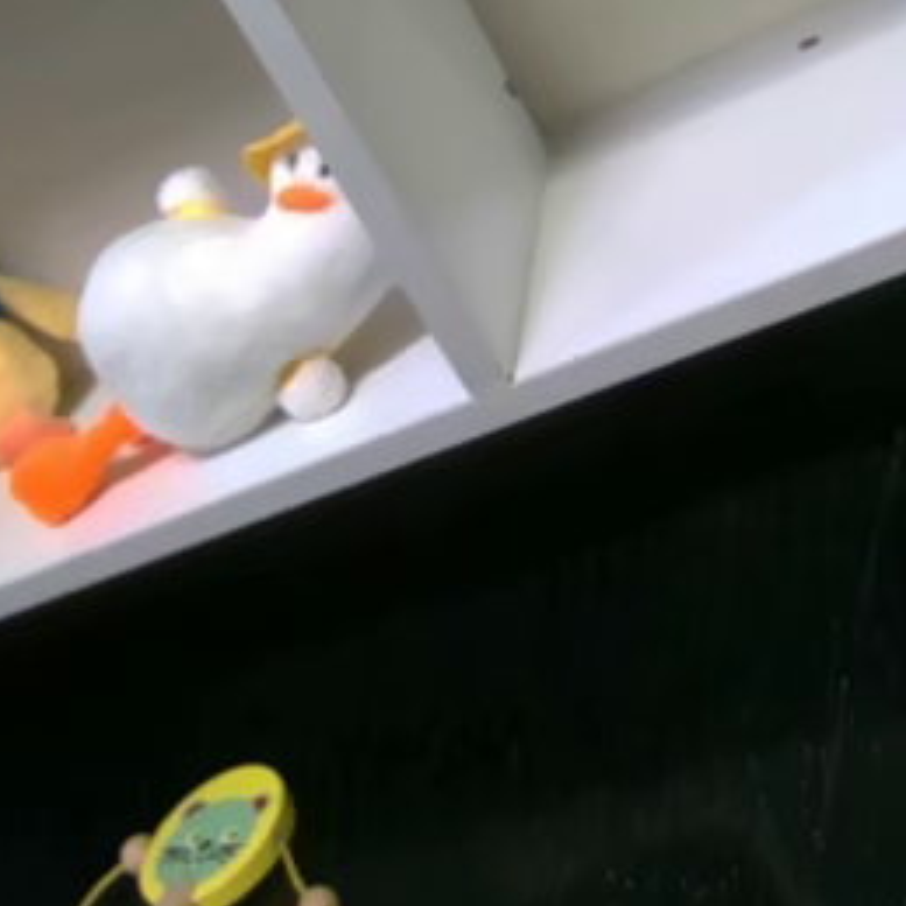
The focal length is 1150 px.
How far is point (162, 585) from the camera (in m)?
0.527
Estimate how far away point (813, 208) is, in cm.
32.3
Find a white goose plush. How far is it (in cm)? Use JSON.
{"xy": [225, 299], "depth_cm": 35.1}
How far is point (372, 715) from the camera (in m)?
0.380
